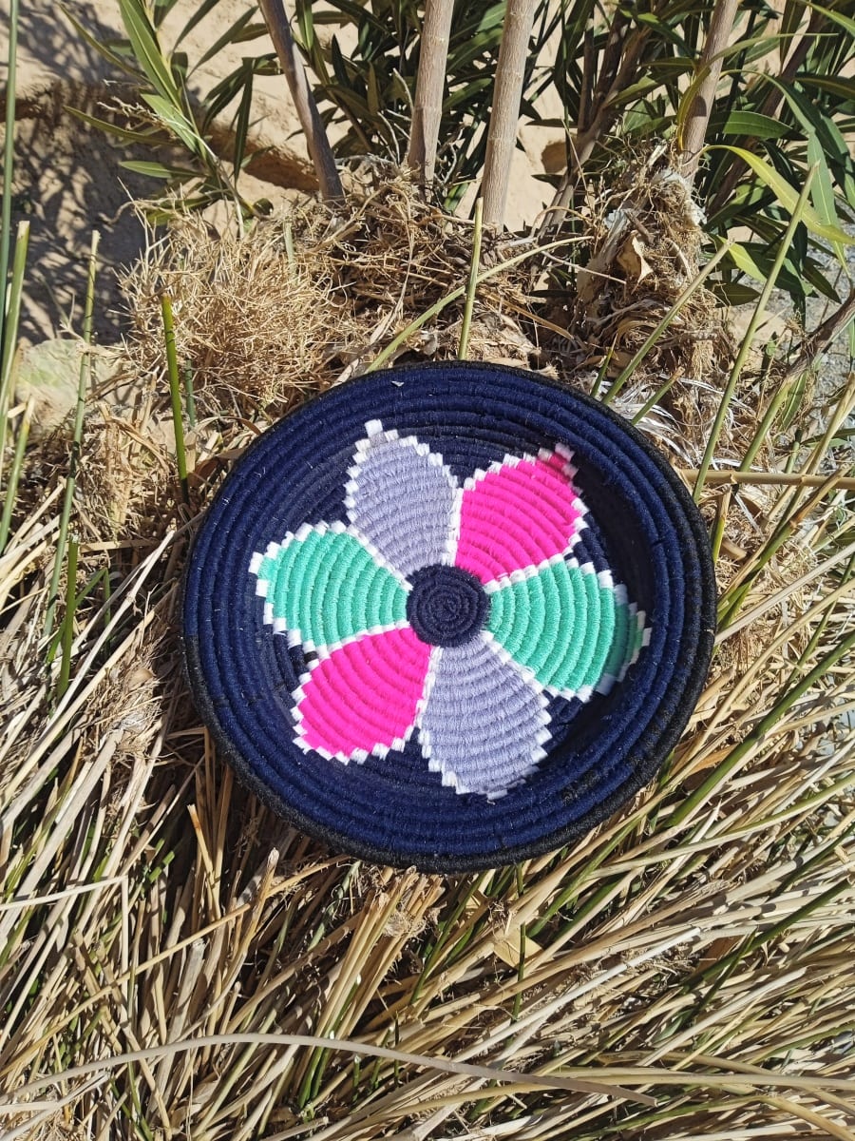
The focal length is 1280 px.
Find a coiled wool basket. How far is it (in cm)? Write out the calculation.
Pixel: (448, 617)
Endpoints: (188, 663), (708, 567)
Apparent span = sqrt((708 - 188)**2 + (663 - 567)**2) = 529 px
Real span ~ 30.7 cm
Depth = focal length * real span / apparent span = 1280 * 30.7 / 529 = 74.3 cm
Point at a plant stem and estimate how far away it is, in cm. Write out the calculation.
Pixel: (75, 441)
Endpoints: (47, 637), (96, 229)
Apparent span = sqrt((96 - 47)**2 + (637 - 229)**2) = 411 px
Real span ~ 24.0 cm
Depth = focal length * real span / apparent span = 1280 * 24.0 / 411 = 74.7 cm
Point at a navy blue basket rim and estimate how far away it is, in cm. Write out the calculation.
Pixel: (558, 834)
Endpoints: (289, 821), (667, 464)
Apparent span = sqrt((667 - 289)**2 + (821 - 464)**2) = 520 px
Real span ~ 28.9 cm
Depth = focal length * real span / apparent span = 1280 * 28.9 / 520 = 71.1 cm
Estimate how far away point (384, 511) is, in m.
0.76
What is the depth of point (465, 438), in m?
0.77
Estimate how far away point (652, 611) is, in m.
0.73
